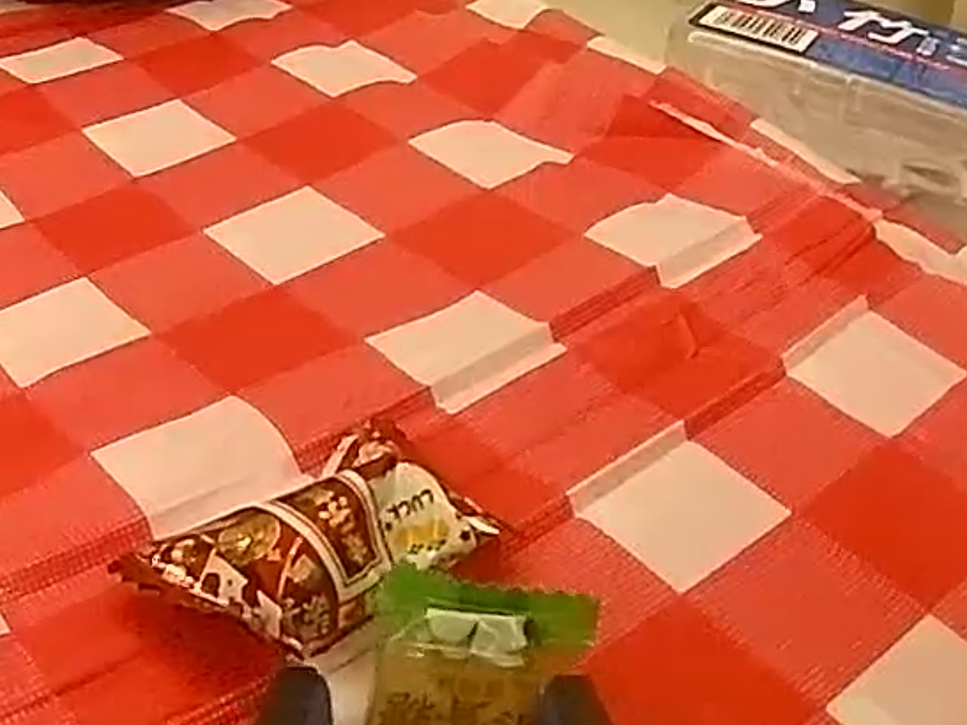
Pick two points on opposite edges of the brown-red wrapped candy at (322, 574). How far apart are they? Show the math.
Physical span ≈ 2.3 cm
Edges: (278, 496), (356, 635)
Span in the image = √((356 - 278)² + (635 - 496)²) = 159 px
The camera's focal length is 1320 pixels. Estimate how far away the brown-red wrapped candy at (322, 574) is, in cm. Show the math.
Depth = focal length · physical span / span in the image = 1320 · 2.3 / 159 = 19.1 cm
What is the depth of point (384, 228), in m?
0.271
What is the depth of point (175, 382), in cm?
22.8
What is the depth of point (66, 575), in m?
0.189
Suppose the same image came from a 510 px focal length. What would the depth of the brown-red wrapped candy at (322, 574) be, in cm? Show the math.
Depth = focal length · physical span / span in the image = 510 · 2.3 / 159 = 7.4 cm
